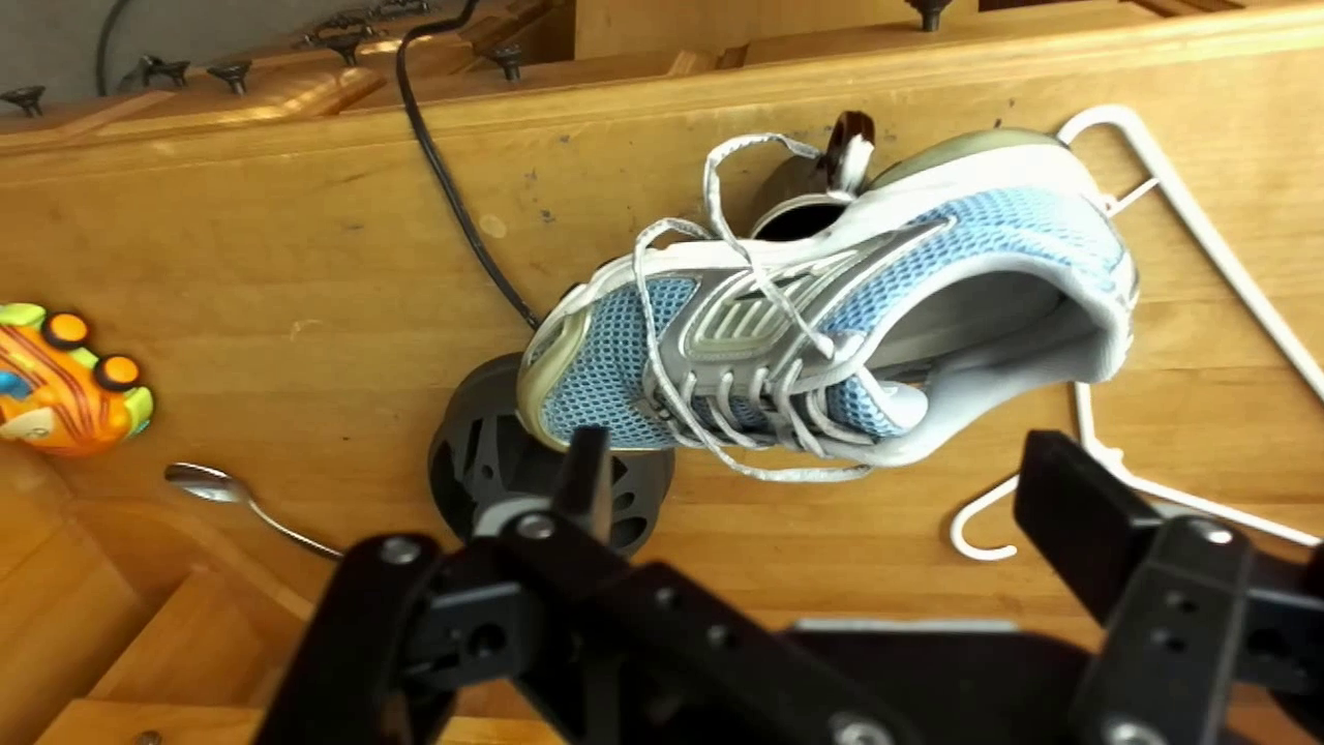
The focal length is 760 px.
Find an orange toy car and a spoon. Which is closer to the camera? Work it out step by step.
Orange toy car: at (77, 388), depth ≈ 54.5 cm
Spoon: at (212, 481), depth ≈ 62.6 cm
Depths: 54.5 < 62.6
Answer: orange toy car
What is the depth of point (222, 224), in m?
0.496
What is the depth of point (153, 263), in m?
0.523
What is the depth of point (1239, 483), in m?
0.498
